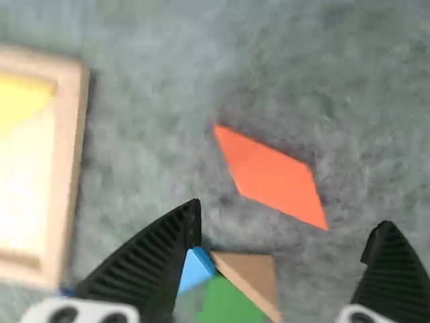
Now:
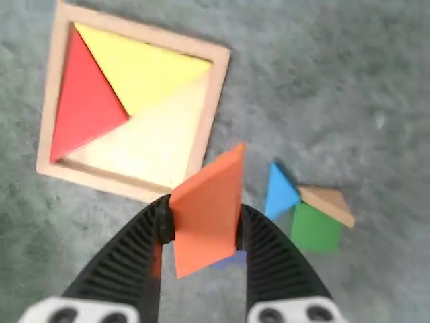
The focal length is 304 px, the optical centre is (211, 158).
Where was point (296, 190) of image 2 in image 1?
[210, 260]
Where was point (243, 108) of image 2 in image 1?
[123, 148]
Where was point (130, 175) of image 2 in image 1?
out of view
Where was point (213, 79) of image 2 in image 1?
[63, 111]
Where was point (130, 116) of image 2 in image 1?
out of view
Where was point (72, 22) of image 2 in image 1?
out of view
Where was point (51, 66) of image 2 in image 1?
out of view
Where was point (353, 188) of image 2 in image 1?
[290, 252]
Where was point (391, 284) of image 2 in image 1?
out of view
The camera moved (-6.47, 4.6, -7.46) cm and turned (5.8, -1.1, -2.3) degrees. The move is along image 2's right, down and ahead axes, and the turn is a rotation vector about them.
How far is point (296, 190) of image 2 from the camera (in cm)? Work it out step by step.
Match in image 1: (210, 260)
Lens distortion: small
With the camera's turn undone = (210, 260) rotated by (-5.8, 1.1, 2.3) degrees = (211, 296)
Parallax in y = 296 − 190 = 106 px
Pixels from centre = 296 − 158 = 138 px
Depth = (focal length × move down − pixels from centre × move ahead) / parallax = (304 × 4.6 − 138 × (-7.46)) / 106 = (1398.4 − (-1029.48)) / 106 = 2427.88 / 106 = 22.9 cm
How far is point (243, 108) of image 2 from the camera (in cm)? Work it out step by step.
Match in image 1: (123, 148)
Lens distortion: small
With the camera's turn undone = (123, 148) rotated by (-5.8, 1.1, 2.3) degrees = (129, 175)
Parallax in x = 129 − 243 = -114 px
Pixels from centre = 129 − 211 = -82 px
Depth = (focal length × move right − pixels from centre × move ahead) / parallax = (304 × (-6.47) − (-82) × (-7.46)) / (-114) = (-1966.88 − 611.72) / (-114) = -2578.6 / (-114) = 22.6 cm
